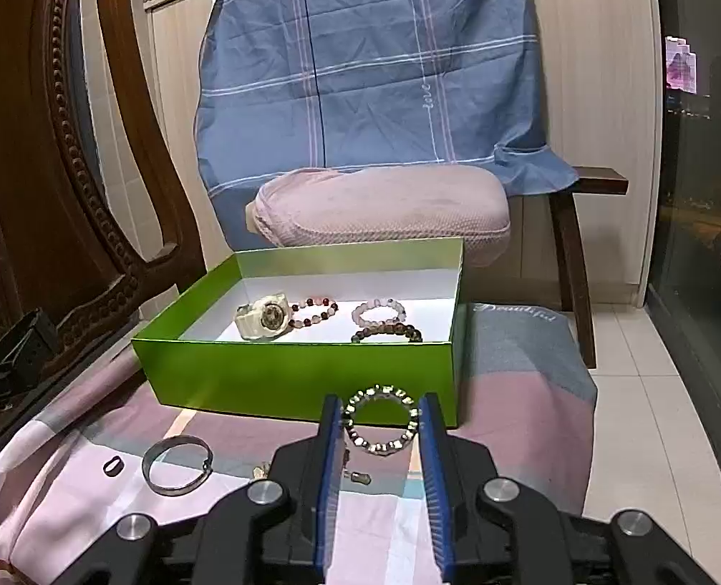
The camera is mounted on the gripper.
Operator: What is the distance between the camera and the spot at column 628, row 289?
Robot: about 46 inches
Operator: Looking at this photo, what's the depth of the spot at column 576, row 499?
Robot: about 10 inches
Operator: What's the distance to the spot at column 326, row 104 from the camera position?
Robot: about 44 inches
